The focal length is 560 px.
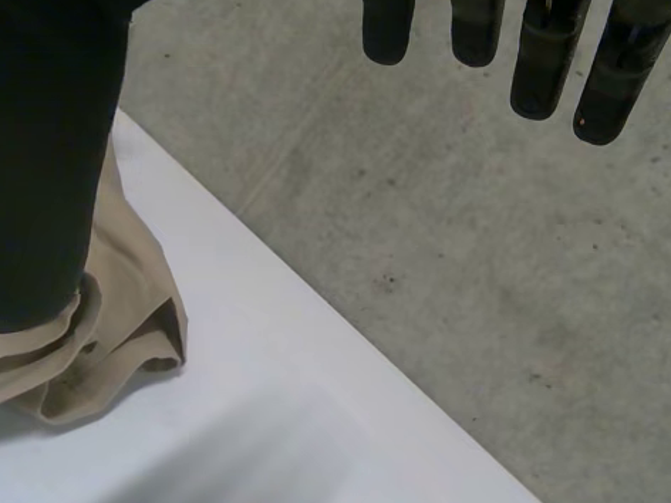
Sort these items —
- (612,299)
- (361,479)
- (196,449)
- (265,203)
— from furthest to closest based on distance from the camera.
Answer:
(265,203) > (612,299) > (361,479) > (196,449)

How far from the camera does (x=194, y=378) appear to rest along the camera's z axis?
16.87 inches

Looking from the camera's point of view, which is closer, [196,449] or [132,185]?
[196,449]

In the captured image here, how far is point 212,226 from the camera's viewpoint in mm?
681

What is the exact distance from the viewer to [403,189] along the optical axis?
0.667 meters

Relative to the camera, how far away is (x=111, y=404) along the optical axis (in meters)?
0.359

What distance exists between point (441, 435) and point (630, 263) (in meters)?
0.280

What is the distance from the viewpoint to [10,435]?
300mm

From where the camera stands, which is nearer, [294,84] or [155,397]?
[155,397]

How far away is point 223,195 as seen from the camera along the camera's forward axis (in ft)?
2.470

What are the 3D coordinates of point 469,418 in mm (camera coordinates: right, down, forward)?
(163, 203, 666)

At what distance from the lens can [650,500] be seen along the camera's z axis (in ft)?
1.975

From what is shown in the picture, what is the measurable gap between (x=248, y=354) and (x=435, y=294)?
0.260 meters

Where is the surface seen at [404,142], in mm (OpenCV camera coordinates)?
(82, -128, 661)

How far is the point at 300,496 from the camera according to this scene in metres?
0.391

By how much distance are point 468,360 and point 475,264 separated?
115 millimetres

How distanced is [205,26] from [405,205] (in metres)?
0.351

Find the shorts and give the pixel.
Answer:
[107,336]
